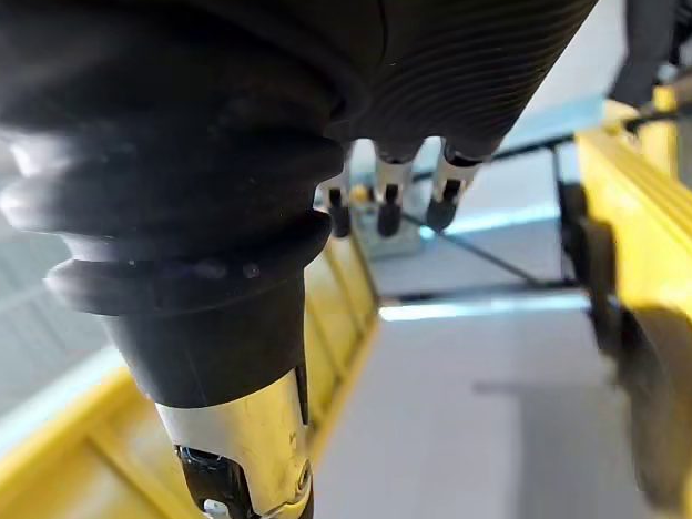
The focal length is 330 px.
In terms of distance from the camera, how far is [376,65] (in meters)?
0.064

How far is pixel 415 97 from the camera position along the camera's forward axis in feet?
0.254

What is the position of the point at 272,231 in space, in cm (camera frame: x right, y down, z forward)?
(-1.4, -0.5, 6.3)

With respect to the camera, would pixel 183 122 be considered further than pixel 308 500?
No

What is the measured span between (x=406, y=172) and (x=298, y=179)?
7.9 cm

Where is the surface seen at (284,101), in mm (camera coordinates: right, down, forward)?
(-10, -26, 56)

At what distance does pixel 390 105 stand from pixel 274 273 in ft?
0.157

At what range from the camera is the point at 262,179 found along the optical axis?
5.6 cm

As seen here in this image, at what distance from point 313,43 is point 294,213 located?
2.8 centimetres

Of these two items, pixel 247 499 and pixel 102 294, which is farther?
pixel 247 499

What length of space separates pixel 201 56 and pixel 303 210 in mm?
30

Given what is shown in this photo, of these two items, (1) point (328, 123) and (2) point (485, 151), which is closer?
(1) point (328, 123)

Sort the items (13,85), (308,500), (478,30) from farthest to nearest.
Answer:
(308,500) > (478,30) > (13,85)

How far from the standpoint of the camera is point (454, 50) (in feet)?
0.218

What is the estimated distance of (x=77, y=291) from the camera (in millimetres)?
54

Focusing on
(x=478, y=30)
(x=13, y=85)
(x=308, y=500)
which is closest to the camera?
(x=13, y=85)

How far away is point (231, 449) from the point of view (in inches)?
3.06

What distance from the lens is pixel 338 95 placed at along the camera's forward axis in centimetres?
6.4

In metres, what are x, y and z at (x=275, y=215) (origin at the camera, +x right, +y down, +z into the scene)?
(-0.013, -0.008, 0.061)

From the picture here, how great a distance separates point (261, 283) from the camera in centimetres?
6.1

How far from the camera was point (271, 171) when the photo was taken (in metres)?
0.057

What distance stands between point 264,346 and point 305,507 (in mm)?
55

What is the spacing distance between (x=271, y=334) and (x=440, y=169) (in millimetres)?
96
